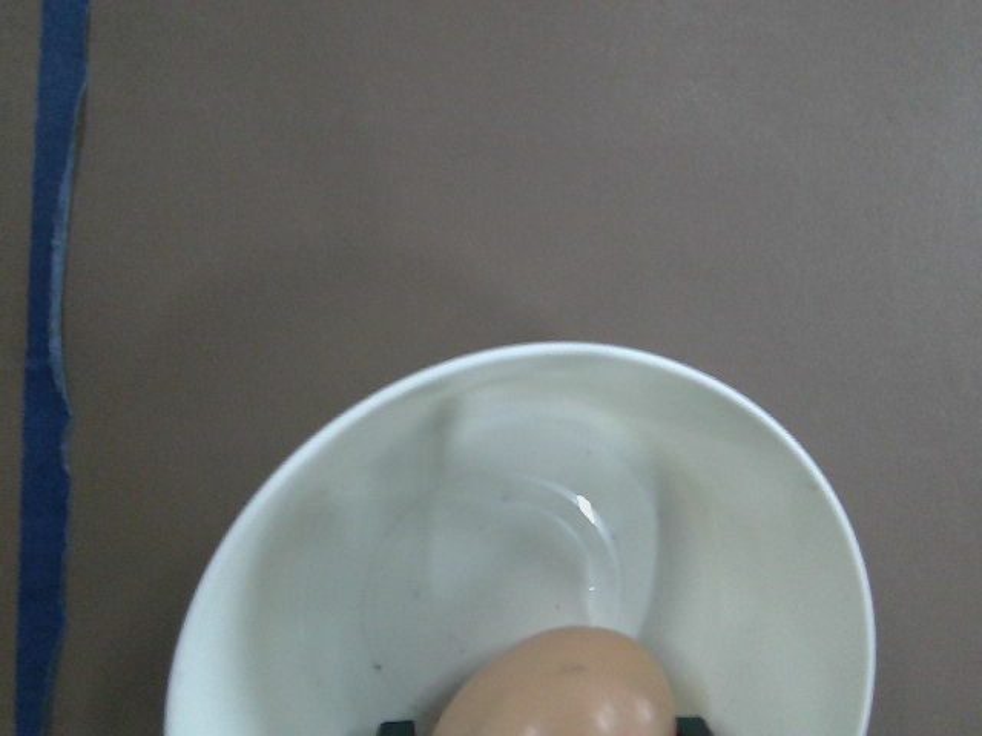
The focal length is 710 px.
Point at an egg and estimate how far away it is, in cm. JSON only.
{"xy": [574, 681], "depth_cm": 14.5}
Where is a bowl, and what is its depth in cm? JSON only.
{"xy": [516, 491], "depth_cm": 16.6}
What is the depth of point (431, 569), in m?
0.163
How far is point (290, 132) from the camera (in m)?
0.163
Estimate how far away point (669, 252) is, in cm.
17.7
